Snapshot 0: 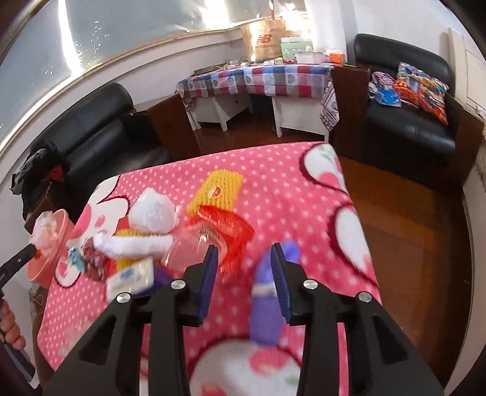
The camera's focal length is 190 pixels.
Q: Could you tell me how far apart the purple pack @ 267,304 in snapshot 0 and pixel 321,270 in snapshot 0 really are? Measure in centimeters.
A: 6.4 cm
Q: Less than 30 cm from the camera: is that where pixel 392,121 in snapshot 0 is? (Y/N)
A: N
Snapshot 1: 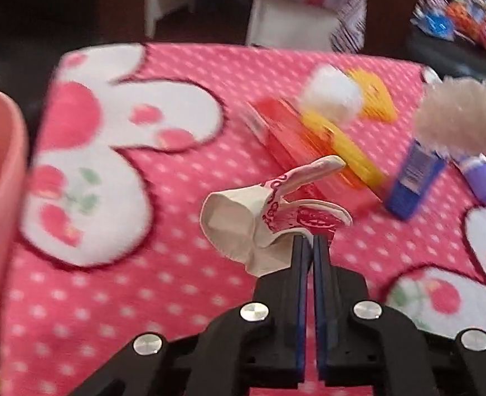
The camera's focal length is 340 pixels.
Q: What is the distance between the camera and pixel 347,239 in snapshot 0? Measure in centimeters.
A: 16.6 cm
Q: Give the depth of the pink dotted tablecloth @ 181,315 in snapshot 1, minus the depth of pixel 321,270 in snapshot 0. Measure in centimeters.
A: 3.1 cm
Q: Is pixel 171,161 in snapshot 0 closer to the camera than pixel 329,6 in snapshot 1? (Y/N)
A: Y
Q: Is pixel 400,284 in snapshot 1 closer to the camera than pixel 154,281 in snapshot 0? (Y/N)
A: N
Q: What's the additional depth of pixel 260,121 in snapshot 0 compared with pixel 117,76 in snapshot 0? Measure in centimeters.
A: 66.3 cm
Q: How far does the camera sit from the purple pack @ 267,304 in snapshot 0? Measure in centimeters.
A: 13.3 cm
